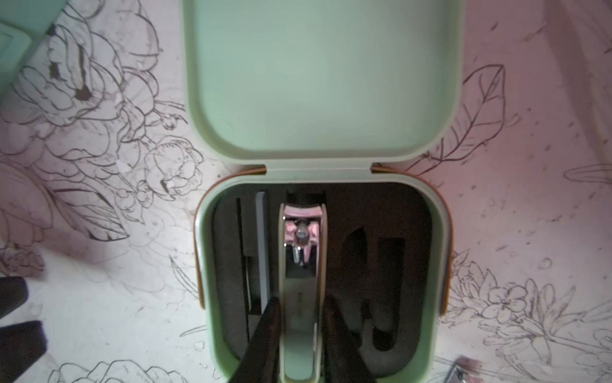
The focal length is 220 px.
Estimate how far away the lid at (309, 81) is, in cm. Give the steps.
True size ≈ 11.3 cm
Endpoints: (186, 81), (459, 81)
Size in pixels = 459 - 186 = 273 px
Distance = focal length · true size / size in pixels = 220 · 11.3 / 273 = 9.1 cm
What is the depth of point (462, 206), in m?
0.10
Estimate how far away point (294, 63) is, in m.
0.09
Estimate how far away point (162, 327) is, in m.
0.13
